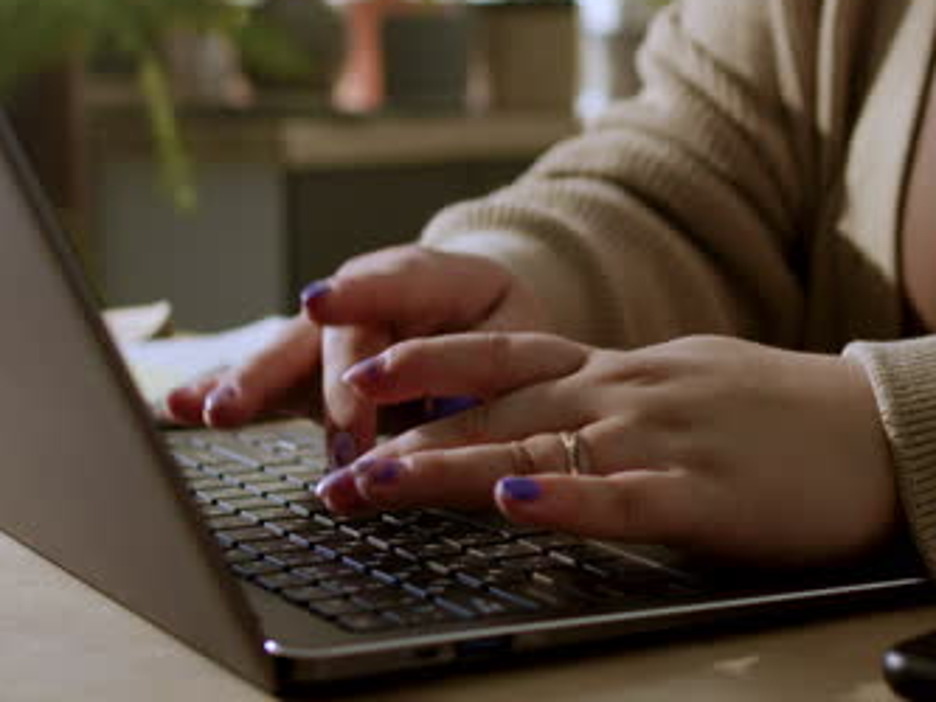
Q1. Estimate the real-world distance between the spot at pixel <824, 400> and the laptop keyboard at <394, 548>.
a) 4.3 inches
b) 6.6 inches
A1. b) 6.6 inches

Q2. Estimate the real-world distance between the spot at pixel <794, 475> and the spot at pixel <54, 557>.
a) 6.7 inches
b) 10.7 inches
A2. b) 10.7 inches

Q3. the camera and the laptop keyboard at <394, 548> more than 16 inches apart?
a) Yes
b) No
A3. a) Yes

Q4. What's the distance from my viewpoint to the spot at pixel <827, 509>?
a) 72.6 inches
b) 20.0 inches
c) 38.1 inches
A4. c) 38.1 inches

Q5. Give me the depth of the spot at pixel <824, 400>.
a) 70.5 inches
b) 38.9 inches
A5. b) 38.9 inches

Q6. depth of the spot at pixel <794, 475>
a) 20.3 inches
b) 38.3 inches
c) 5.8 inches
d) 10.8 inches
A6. b) 38.3 inches

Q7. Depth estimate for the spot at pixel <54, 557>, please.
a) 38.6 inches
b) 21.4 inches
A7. a) 38.6 inches

